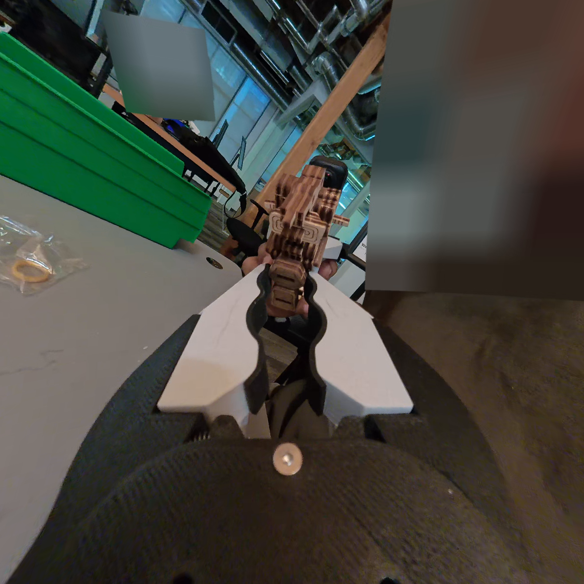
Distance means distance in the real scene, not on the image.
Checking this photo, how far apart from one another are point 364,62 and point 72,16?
345.6 cm

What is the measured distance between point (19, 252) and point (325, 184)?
27.1cm

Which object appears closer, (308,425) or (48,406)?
(48,406)

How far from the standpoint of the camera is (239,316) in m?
0.094

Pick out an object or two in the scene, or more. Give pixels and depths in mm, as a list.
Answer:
- layered plywood model (297, 234): 117 mm

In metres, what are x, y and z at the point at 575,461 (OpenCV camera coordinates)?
(0.138, 0.082, 0.119)

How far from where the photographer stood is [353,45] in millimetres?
3084

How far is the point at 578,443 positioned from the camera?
122 mm

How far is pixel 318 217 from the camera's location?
4.59 inches

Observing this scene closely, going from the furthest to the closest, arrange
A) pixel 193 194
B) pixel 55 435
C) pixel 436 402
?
pixel 193 194
pixel 55 435
pixel 436 402

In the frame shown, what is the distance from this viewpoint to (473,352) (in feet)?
0.588

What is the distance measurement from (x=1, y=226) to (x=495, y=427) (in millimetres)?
352

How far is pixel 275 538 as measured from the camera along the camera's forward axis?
4.0cm

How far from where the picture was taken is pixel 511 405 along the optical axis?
0.484ft

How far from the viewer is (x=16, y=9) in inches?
78.31

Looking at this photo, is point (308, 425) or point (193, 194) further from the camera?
point (193, 194)

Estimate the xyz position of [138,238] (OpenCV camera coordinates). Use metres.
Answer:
(-0.210, -0.073, 0.334)

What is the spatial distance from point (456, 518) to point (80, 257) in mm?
300
